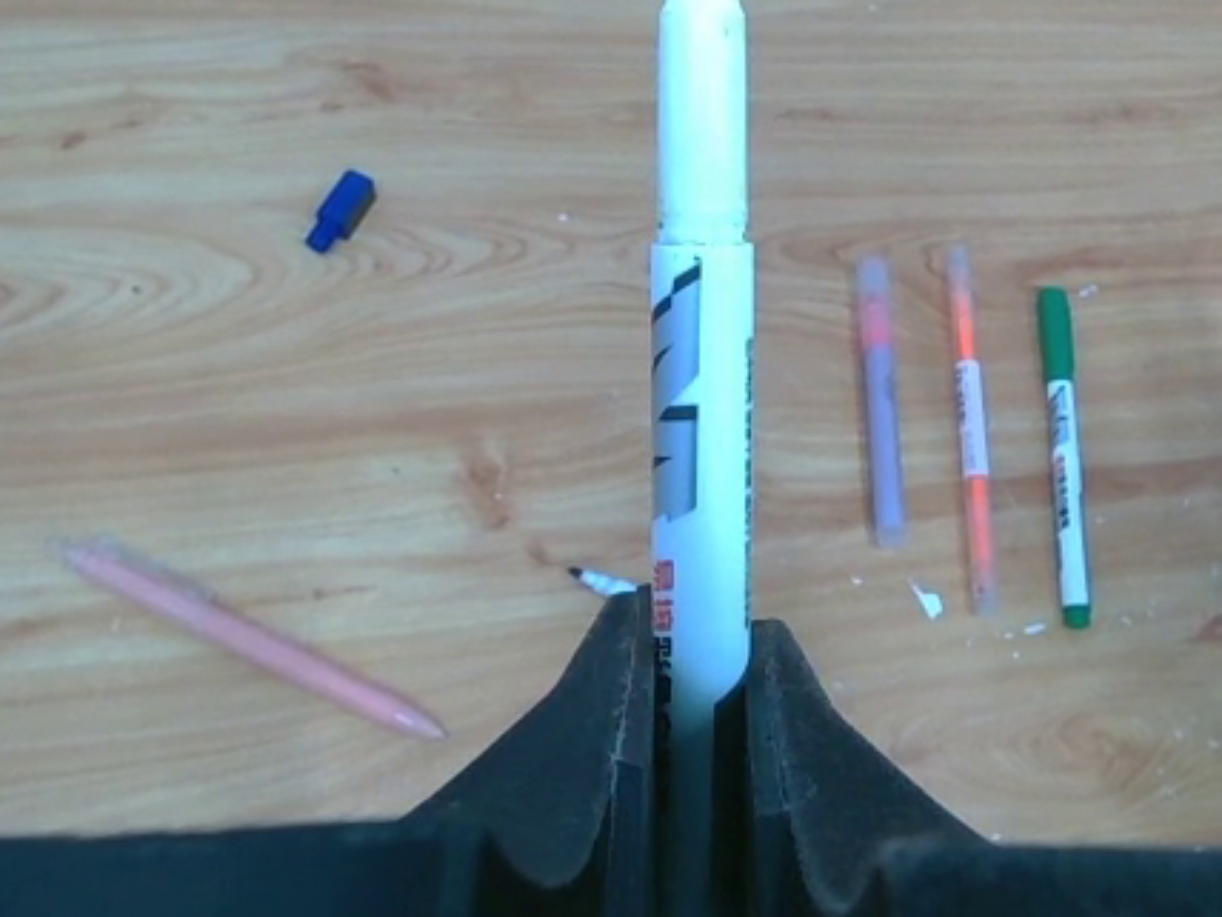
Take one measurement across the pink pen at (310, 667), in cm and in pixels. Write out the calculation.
Physical size ≈ 14.3 cm
Edges: (69, 543), (442, 736)
Size in the image = √((442 - 69)² + (736 - 543)²) = 420 px
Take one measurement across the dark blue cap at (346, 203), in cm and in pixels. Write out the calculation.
Physical size ≈ 3.5 cm
Edges: (315, 252), (365, 176)
Size in the image = √((365 - 315)² + (252 - 176)²) = 91 px
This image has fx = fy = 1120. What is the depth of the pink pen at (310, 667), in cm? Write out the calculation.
Distance from the camera = focal length × physical size / size in the image = 1120 × 14.3 / 420 = 38.1 cm
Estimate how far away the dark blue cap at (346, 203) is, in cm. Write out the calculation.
Distance from the camera = focal length × physical size / size in the image = 1120 × 3.5 / 91 = 43.1 cm
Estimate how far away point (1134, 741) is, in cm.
41.3
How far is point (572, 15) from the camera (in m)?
0.478
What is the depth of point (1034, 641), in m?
0.419
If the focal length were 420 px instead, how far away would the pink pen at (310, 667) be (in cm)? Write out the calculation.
Distance from the camera = focal length × physical size / size in the image = 420 × 14.3 / 420 = 14.3 cm
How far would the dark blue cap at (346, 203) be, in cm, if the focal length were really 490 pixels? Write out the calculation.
Distance from the camera = focal length × physical size / size in the image = 490 × 3.5 / 91 = 18.8 cm
